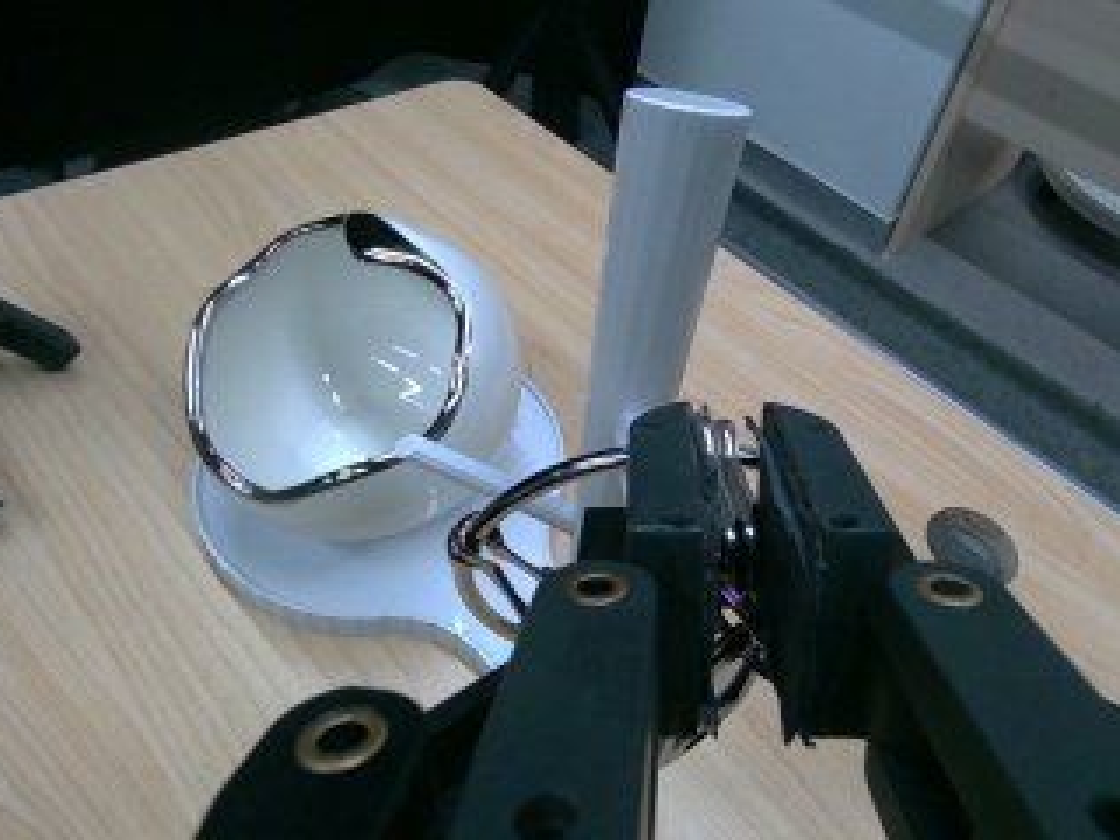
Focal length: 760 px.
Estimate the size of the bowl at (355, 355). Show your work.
True size ≈ 13.0 cm
Opposite edges: (187, 376), (519, 376)
Apparent size = 519 − 187 = 332 px
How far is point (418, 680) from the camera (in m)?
0.310
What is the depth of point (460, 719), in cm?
6.4
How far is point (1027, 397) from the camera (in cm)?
143.5
